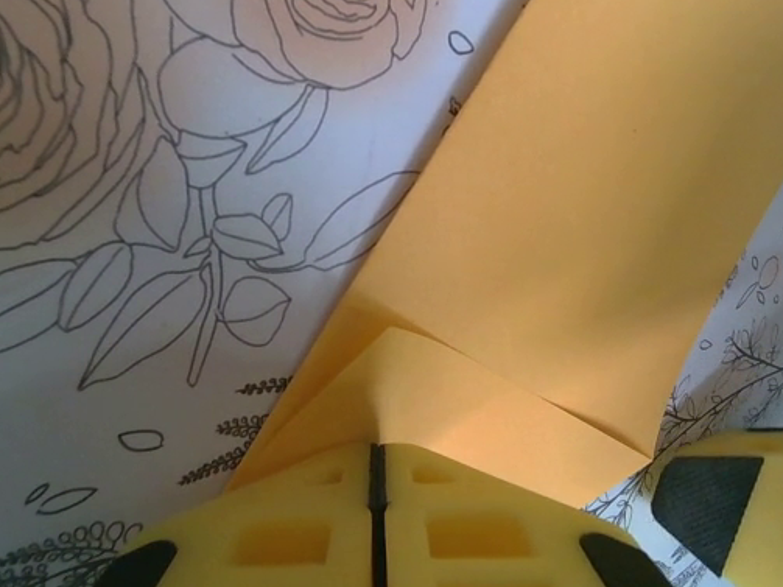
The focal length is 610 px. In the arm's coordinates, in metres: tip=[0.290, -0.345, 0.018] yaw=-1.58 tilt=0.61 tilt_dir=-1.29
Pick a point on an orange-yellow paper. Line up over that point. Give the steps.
Orange-yellow paper: at (567, 239)
Where the gripper would land: (372, 465)
Error right in the picture ≈ 0.040 m
Error up in the picture ≈ 0.030 m
Picture right, in the arm's axes = (cos(yaw), sin(yaw)) = (cos(-1.58), sin(-1.58)) = (-0.009, -1.000)
Picture up, in the arm's axes = (-sin(yaw), cos(yaw)) = (1.000, -0.009)
Move = error right × picture right + error up × picture up = 0.040 × (-0.009, -1.000) + 0.030 × (1.000, -0.009) = (0.030, -0.040) m
Goal = tip + move = (0.290, -0.345) + (0.030, -0.040) = (0.320, -0.385) m
Distance to move = √(0.030² + (-0.040)²) = 0.050 m
Already lined up (within 0.02 m)? 0.050 ≥ 0.02, so no
